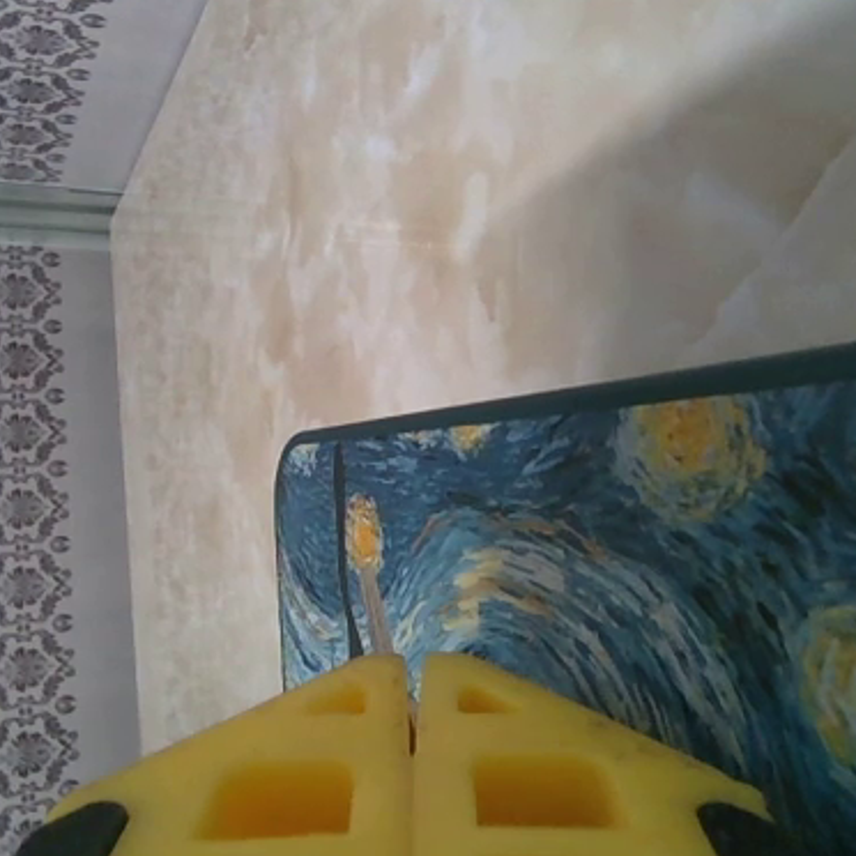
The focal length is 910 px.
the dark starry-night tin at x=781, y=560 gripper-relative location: Right: 3.0 cm, up: 2.5 cm, back: 0.8 cm.
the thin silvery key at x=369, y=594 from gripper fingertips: 4.0 cm.
